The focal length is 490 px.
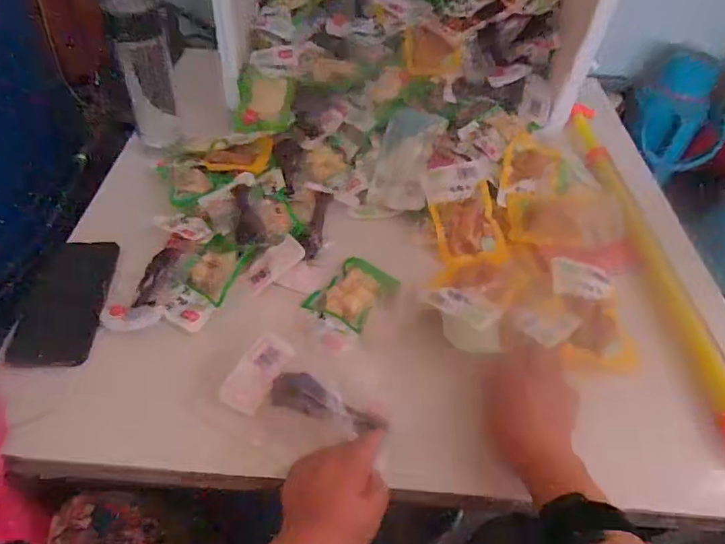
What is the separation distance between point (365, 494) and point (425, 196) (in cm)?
38.2

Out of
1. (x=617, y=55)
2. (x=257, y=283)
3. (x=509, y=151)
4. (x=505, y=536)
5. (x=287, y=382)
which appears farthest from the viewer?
(x=617, y=55)

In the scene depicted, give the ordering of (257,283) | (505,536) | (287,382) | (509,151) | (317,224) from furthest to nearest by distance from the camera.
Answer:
(509,151) → (317,224) → (257,283) → (287,382) → (505,536)

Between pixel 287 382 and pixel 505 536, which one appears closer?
pixel 505 536

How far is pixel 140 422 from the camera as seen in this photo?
44.1 cm

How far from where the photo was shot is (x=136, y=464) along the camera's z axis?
0.424 metres

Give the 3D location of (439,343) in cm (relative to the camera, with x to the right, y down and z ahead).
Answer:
(7.7, 7.2, 50.7)

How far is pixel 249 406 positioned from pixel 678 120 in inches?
42.56

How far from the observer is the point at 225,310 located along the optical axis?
520mm

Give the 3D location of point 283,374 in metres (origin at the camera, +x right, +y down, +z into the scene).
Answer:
(-0.075, 0.097, 0.461)

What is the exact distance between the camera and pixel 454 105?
2.411 feet

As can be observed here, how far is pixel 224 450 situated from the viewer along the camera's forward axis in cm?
43.0

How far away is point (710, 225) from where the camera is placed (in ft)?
3.870

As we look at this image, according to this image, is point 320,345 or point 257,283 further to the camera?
point 257,283

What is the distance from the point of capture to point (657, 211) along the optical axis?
2.247 feet

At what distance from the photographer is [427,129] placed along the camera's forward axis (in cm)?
71.2

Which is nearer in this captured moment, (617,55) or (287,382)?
(287,382)

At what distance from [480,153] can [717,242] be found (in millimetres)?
813

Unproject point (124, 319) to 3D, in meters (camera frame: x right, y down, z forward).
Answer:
(-0.246, 0.049, 0.496)

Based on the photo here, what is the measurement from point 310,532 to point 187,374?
19.0 cm

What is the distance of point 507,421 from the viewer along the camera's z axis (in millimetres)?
443

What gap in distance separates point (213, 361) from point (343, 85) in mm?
475

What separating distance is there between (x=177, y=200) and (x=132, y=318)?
20.0 centimetres
